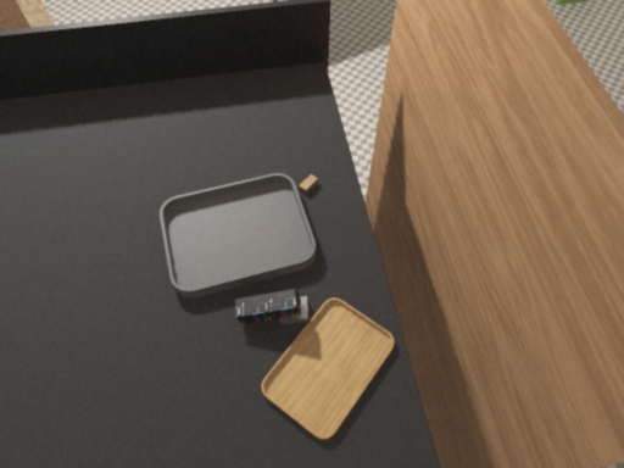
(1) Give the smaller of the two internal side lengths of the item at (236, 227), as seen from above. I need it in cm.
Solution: 24.1
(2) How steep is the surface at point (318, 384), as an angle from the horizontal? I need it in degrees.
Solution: 0
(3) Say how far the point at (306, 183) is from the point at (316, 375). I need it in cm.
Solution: 46.4
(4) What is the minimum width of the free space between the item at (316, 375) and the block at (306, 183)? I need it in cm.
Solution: 28.6
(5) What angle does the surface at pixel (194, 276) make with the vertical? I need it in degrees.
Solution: 90
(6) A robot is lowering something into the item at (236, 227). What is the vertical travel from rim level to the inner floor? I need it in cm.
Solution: 2.8
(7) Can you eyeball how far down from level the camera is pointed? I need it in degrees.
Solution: 58
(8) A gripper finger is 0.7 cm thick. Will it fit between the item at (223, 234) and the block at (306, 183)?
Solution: yep
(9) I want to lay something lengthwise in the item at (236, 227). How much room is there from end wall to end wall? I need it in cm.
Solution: 30.9
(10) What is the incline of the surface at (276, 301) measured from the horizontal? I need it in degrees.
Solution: 15
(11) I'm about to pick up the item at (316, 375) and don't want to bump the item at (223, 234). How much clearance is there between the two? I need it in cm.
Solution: 9.5
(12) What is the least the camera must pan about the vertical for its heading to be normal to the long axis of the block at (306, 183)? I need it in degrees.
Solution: 51
